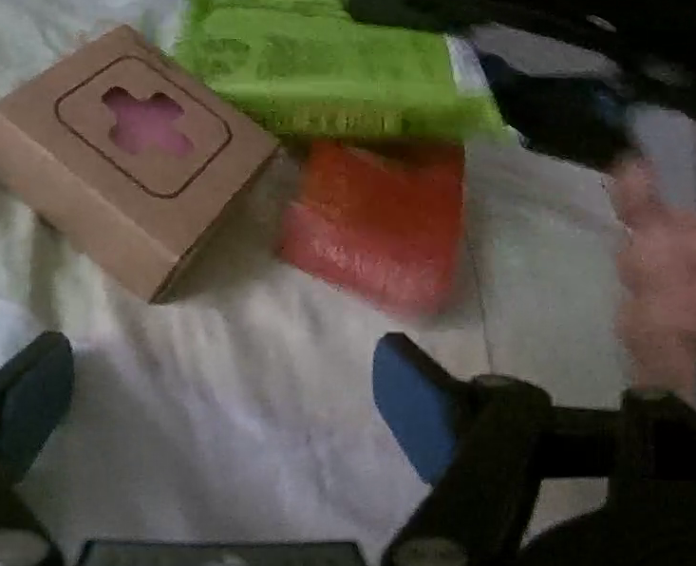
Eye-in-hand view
Depth estimate for the brown cardboard box @ 134,160, please. Answer: Around 0.177 m.
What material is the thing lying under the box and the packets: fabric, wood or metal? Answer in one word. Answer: Fabric
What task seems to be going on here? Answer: A gripper seems to be moving over a few packaged items on a cloth, perhaps to pick one up.
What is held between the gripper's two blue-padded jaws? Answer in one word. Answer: Nothing
